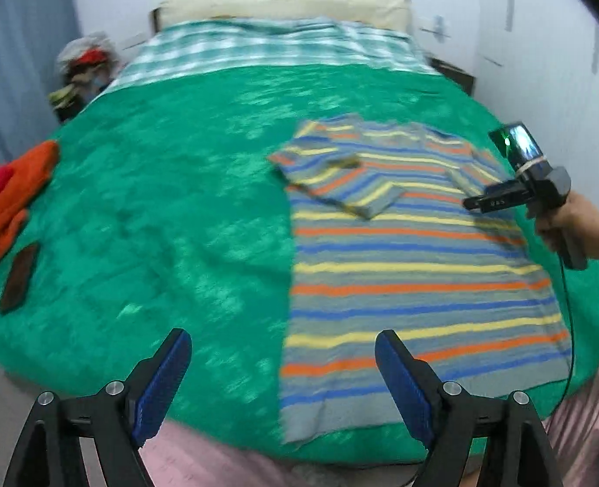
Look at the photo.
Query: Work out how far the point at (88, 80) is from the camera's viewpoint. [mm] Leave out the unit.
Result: 1289
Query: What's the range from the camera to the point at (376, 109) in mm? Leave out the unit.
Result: 576
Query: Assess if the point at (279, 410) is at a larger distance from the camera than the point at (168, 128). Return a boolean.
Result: false
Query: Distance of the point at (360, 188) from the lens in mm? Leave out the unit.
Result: 363
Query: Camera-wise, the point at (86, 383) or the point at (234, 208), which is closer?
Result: point at (86, 383)
